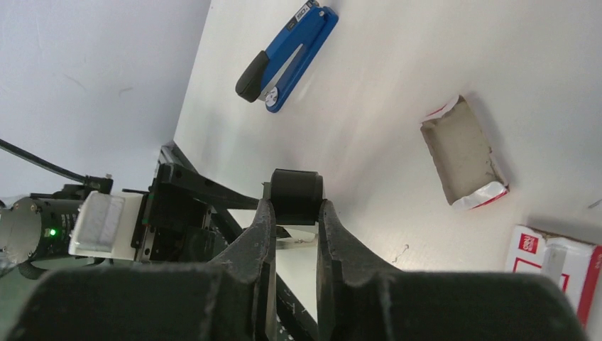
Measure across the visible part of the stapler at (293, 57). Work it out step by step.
Actual span: about 5.1 cm
Edge pixels: (271, 43), (307, 66)
Apparent span = sqrt((307 - 271)^2 + (66 - 43)^2) = 43 px
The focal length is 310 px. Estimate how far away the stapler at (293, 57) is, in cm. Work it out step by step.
Depth = focal length * actual span / apparent span = 310 * 5.1 / 43 = 36.8 cm
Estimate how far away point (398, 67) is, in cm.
28.3
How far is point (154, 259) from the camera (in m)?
0.255
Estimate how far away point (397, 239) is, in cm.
26.1
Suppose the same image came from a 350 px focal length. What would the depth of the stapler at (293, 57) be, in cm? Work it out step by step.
Depth = focal length * actual span / apparent span = 350 * 5.1 / 43 = 41.5 cm
